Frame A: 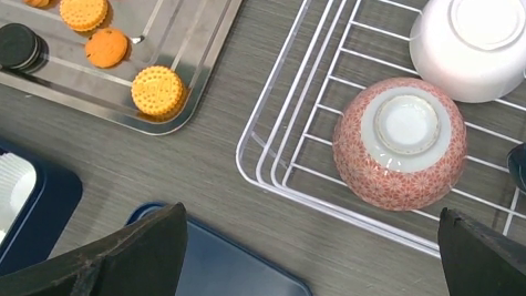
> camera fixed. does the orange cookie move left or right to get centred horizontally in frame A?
right
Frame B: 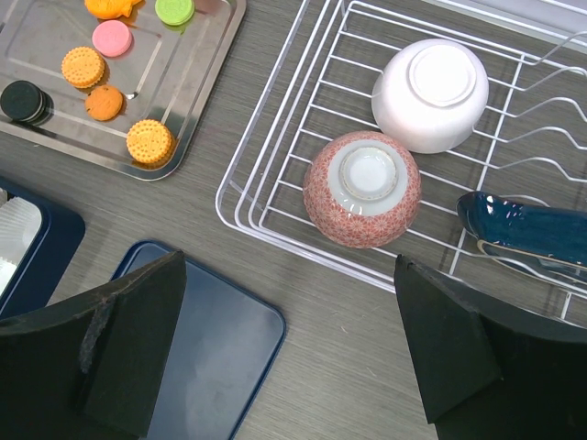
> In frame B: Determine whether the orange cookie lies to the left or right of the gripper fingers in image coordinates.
left
